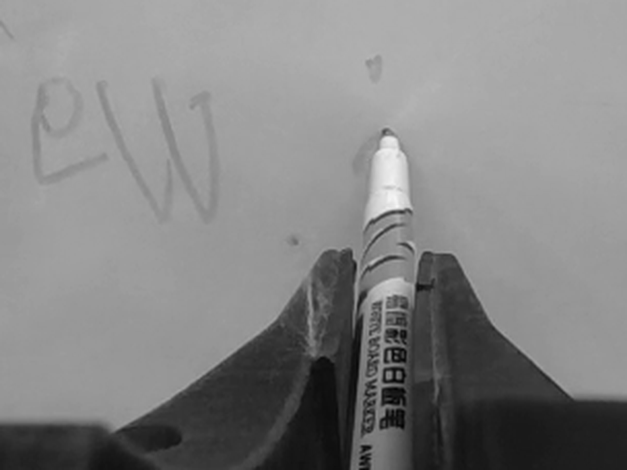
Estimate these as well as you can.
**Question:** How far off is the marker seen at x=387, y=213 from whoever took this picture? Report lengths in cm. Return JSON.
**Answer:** {"value_cm": 16.8}

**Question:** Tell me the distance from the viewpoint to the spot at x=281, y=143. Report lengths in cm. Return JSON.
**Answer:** {"value_cm": 21.3}

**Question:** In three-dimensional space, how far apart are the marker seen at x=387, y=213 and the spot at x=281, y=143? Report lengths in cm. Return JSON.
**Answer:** {"value_cm": 5.2}

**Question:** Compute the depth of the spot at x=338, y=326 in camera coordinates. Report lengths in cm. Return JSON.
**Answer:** {"value_cm": 11.3}

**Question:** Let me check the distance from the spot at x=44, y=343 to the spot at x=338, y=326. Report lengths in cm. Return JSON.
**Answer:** {"value_cm": 16.5}

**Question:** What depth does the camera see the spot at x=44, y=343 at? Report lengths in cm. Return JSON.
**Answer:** {"value_cm": 25.8}

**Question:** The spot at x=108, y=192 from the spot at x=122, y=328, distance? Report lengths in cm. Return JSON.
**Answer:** {"value_cm": 4.1}

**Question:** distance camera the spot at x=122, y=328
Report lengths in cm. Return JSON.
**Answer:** {"value_cm": 25.0}

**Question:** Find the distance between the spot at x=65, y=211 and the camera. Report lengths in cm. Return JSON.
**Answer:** {"value_cm": 23.5}

